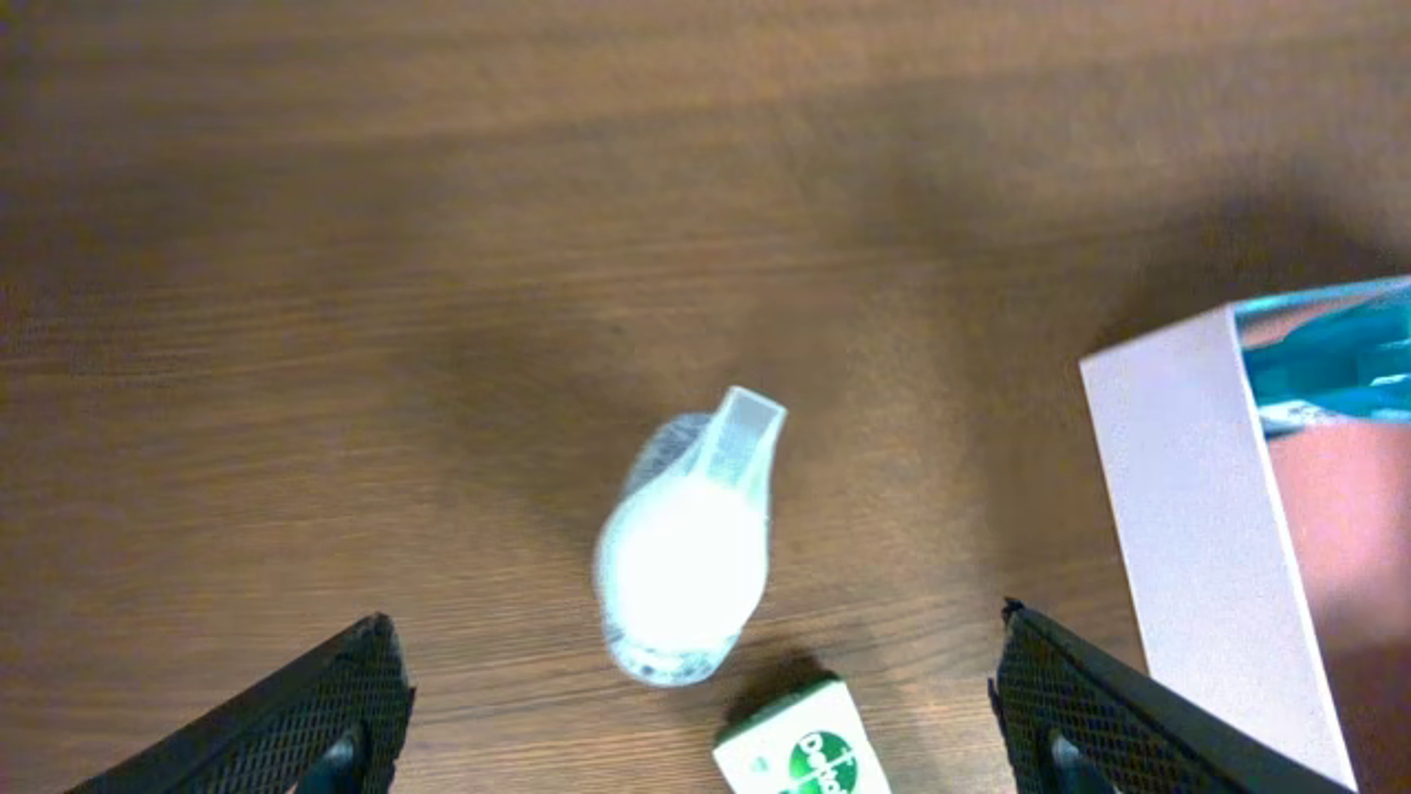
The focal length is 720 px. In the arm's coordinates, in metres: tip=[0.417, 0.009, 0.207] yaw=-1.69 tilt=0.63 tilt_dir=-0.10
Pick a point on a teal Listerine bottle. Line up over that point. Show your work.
Teal Listerine bottle: at (1330, 376)
Where the gripper would land: (706, 603)
Gap right in the image ≈ 0.182 m
Gap up in the image ≈ 0.060 m
Image right, in the arm's axes = (cos(yaw), sin(yaw)) = (cos(-1.69), sin(-1.69)) = (-0.119, -0.993)
Image up, in the arm's axes = (-sin(yaw), cos(yaw)) = (0.993, -0.119)
Move = gap right × image right + gap up × image up = 0.182 × (-0.119, -0.993) + 0.060 × (0.993, -0.119) = (0.038, -0.188) m
Target = tip + move = (0.417, 0.009) + (0.038, -0.188) = (0.455, -0.179) m
Distance to move = √(0.038² + (-0.188)²) = 0.192 m
Lined up to begin with (within 0.02 m)? 0.192 ≥ 0.02, so no
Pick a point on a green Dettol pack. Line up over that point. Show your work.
Green Dettol pack: at (796, 750)
Where the gripper would land: (706, 603)
Gap right in the image ≈ 0.034 m
Gap up in the image ≈ -0.071 m
Image right, in the arm's axes = (cos(yaw), sin(yaw)) = (cos(-1.69), sin(-1.69)) = (-0.119, -0.993)
Image up, in the arm's axes = (-sin(yaw), cos(yaw)) = (0.993, -0.119)
Move = gap right × image right + gap up × image up = 0.034 × (-0.119, -0.993) + (-0.071) × (0.993, -0.119) = (-0.075, -0.025) m
Target = tip + move = (0.417, 0.009) + (-0.075, -0.025) = (0.342, -0.016) m
Distance to move = √((-0.075)² + (-0.025)²) = 0.079 m
Lined up to begin with (within 0.02 m)? 0.079 ≥ 0.02, so no
